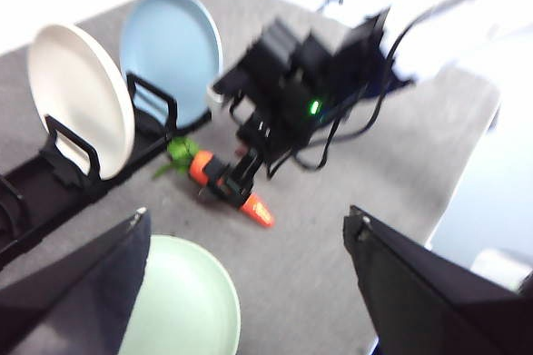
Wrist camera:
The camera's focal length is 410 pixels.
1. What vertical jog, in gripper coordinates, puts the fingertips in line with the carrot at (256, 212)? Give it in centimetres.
down 20.9 centimetres
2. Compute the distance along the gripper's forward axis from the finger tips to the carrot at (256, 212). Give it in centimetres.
35.8 centimetres
